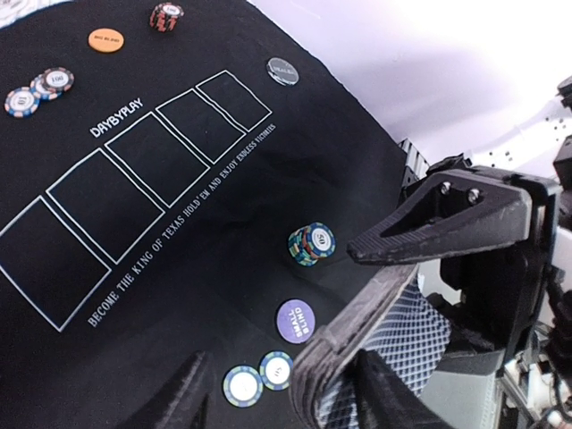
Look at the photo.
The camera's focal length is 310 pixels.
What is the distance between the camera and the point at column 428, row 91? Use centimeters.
58.5
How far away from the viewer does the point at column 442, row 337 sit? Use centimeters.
12.0
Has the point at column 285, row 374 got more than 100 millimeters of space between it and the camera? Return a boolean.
False
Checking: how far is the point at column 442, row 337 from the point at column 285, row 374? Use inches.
3.4
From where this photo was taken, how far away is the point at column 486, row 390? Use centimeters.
48.1
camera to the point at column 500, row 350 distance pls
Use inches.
4.5
